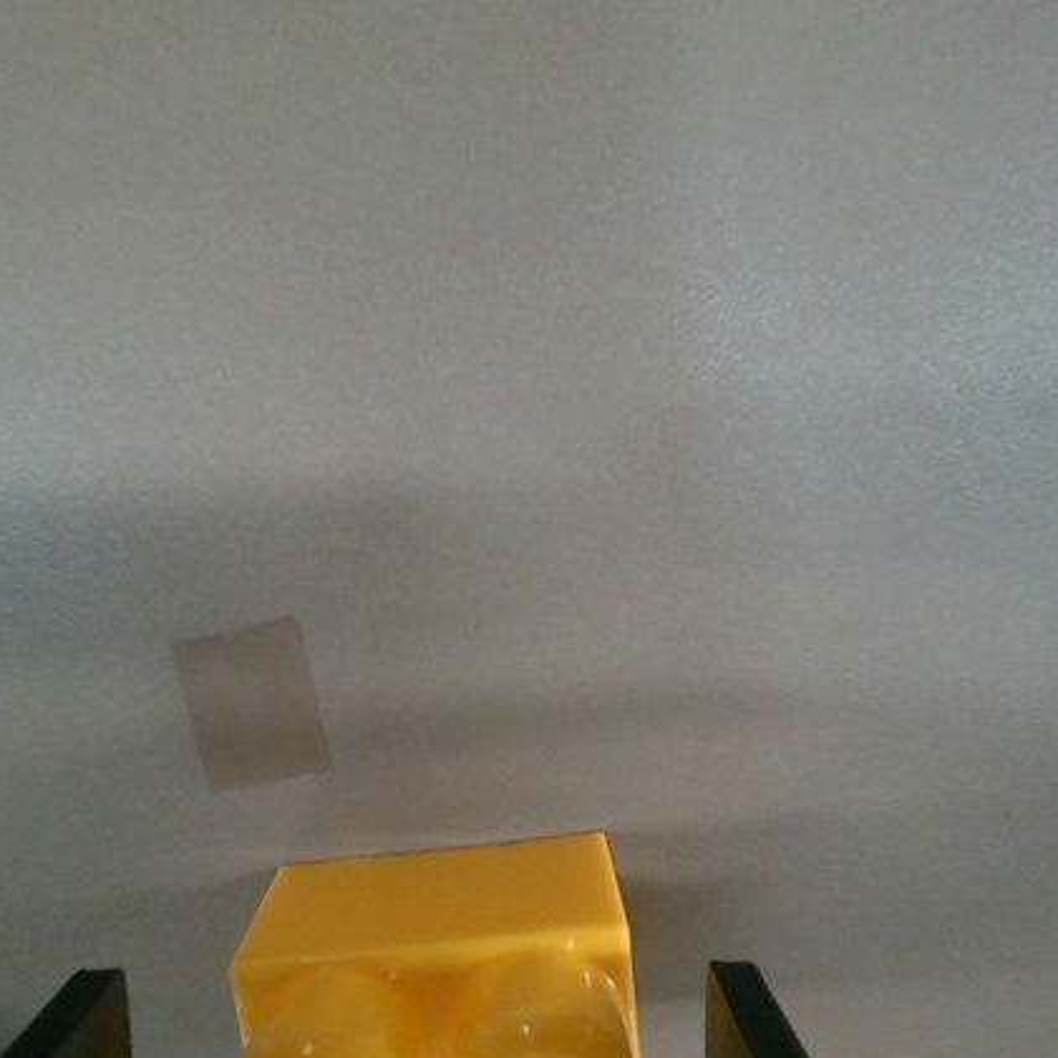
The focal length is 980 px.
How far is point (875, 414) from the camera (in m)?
0.174
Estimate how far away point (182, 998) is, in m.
0.191
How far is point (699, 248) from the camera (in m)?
0.170
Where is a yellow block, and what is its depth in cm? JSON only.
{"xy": [452, 983], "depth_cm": 15.4}
